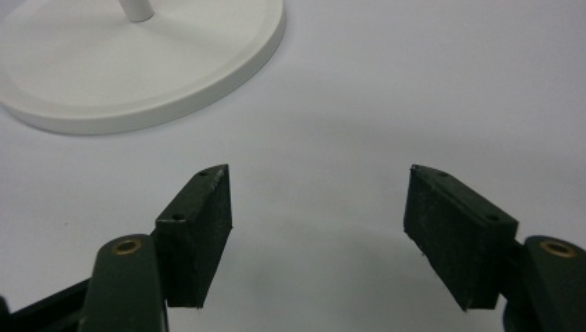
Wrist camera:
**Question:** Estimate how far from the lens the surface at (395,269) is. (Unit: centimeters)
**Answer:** 11.5 cm.

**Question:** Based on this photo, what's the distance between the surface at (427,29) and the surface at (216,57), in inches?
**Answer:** 5.5 in.

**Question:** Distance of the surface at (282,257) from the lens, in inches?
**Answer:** 4.7 in.

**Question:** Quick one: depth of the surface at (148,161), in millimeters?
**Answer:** 147 mm.

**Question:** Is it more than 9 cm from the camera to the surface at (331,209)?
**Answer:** Yes.

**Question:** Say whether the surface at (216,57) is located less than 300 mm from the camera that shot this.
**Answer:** Yes.

